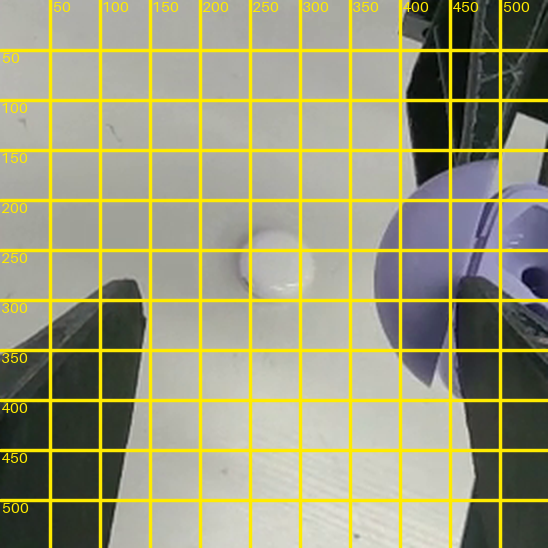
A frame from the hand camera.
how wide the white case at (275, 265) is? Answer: 0.050 metres
